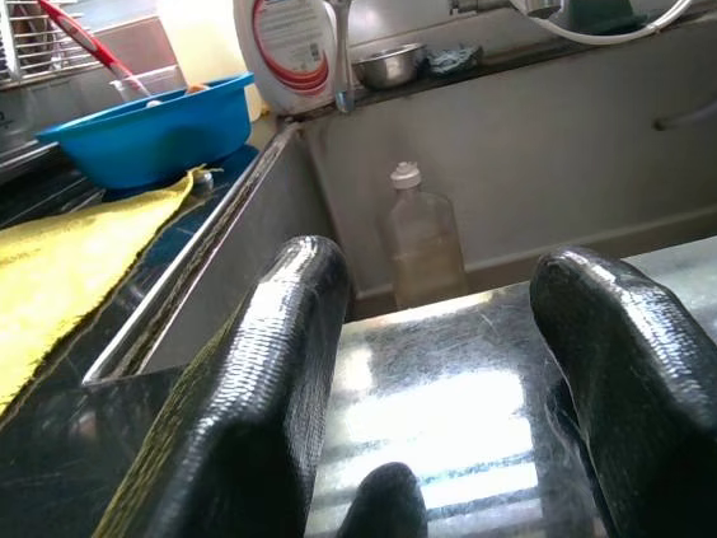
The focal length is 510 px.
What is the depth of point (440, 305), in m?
0.14
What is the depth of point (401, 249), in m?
0.54
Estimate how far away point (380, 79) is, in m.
0.55
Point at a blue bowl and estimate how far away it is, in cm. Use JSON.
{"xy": [148, 130], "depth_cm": 37.0}
